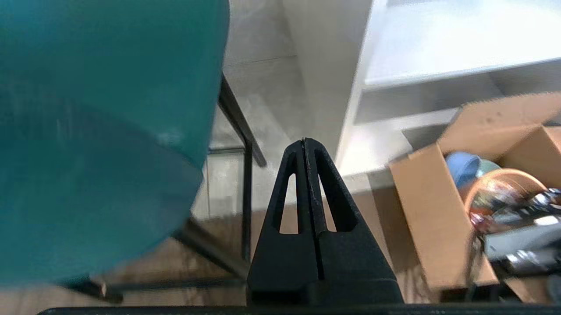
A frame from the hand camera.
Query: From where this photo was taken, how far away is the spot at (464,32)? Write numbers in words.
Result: forty-nine centimetres
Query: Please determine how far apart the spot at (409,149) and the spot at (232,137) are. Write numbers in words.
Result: fifty-six centimetres
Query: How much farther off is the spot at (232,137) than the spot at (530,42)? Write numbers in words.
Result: fifty-one centimetres
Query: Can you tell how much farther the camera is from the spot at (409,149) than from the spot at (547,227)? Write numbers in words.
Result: twenty-two centimetres
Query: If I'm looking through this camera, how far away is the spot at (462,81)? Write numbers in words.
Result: eighty-seven centimetres
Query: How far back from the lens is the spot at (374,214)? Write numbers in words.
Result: eighty-two centimetres
